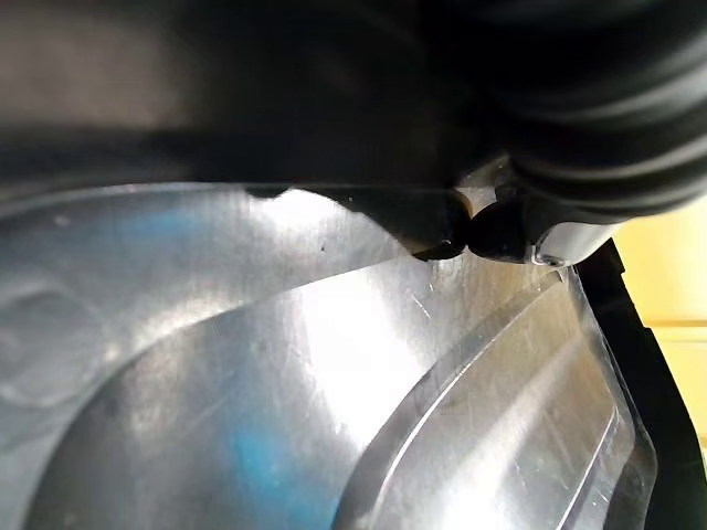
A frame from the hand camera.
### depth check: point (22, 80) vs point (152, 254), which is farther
Point (152, 254) is the farther one.

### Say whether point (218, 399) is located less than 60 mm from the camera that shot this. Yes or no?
no

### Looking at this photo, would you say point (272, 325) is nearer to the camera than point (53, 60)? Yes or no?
no

